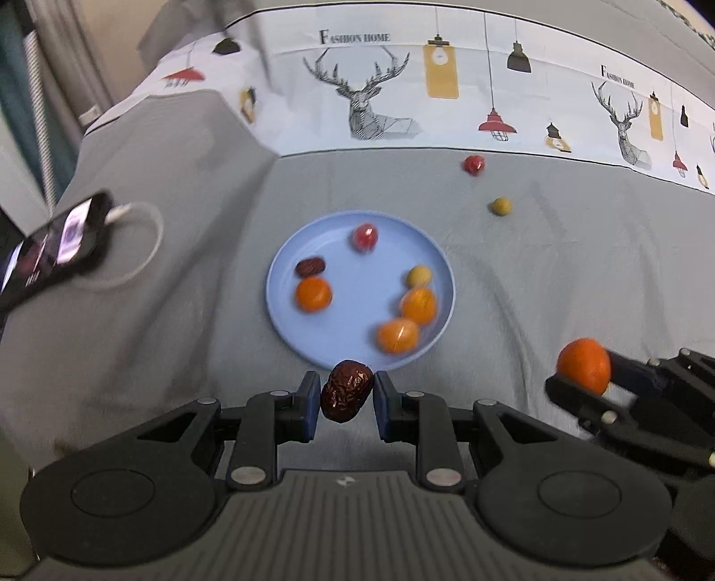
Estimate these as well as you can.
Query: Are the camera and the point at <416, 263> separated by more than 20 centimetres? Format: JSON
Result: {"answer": true}
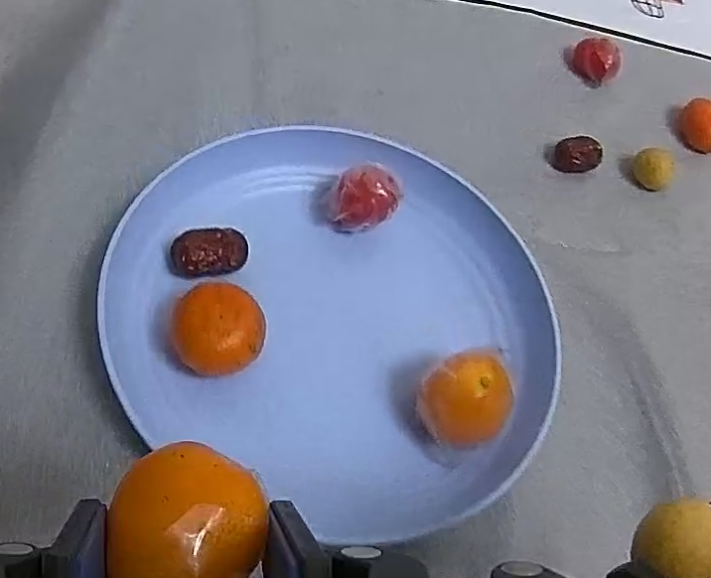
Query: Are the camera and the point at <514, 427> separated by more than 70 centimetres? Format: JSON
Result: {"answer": false}
